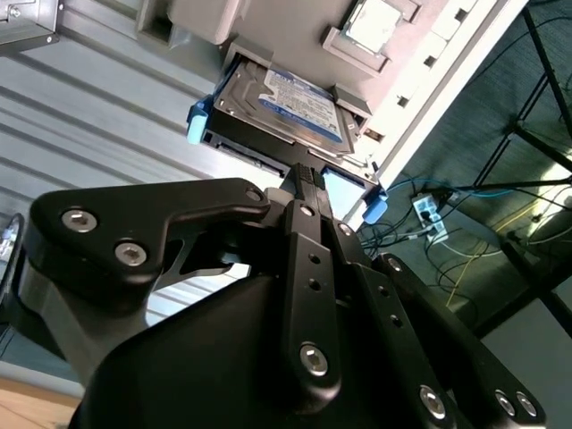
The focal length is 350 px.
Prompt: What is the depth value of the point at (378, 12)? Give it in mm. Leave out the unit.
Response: 274

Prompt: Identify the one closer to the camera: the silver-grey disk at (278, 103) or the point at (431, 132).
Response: silver-grey disk at (278, 103)

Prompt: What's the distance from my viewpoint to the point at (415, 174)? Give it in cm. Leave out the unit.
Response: 130.2

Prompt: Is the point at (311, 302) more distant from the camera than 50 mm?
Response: Yes.

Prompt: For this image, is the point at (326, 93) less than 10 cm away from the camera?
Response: No.

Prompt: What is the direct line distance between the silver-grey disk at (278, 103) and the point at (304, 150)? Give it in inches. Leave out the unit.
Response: 2.0

